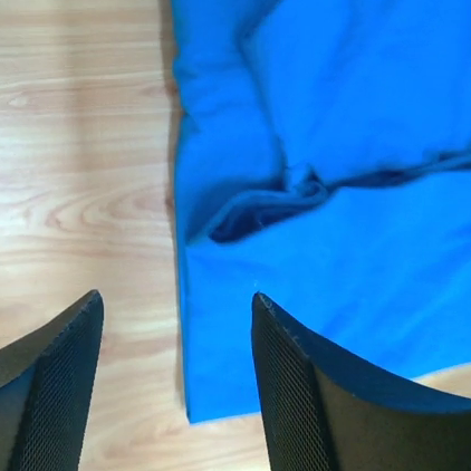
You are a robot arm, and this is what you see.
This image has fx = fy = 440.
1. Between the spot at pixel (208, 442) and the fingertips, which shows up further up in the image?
the fingertips
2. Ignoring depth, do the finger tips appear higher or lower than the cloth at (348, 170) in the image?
lower
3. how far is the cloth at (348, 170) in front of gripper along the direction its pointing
13.8 centimeters
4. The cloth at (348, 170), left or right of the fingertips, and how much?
right: 11.0 centimeters
